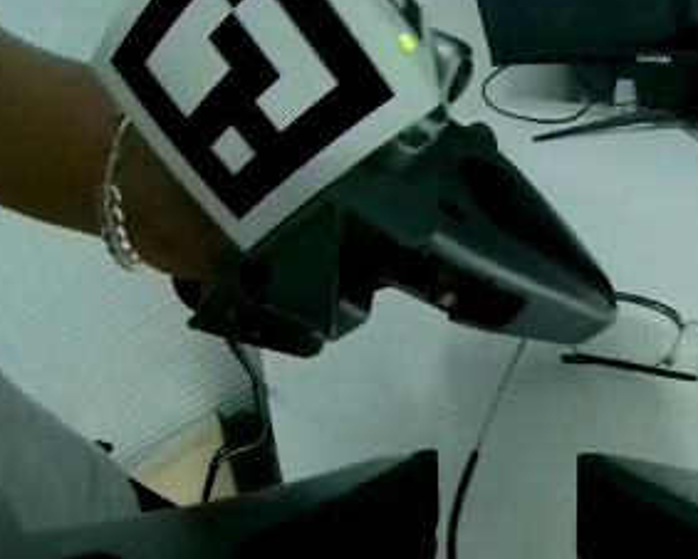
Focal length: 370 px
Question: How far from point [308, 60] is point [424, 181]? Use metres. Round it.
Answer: approximately 0.05 metres

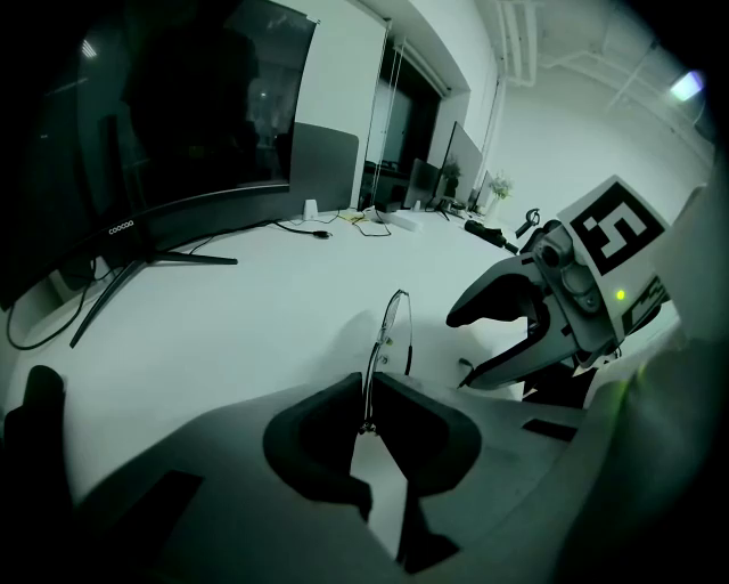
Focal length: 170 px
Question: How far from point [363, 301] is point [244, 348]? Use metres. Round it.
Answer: approximately 0.16 metres

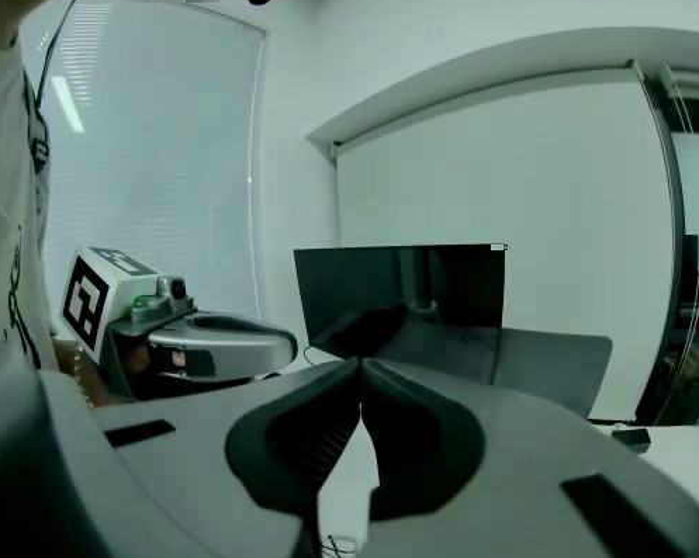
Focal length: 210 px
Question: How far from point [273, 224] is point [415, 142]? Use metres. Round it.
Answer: approximately 0.69 metres

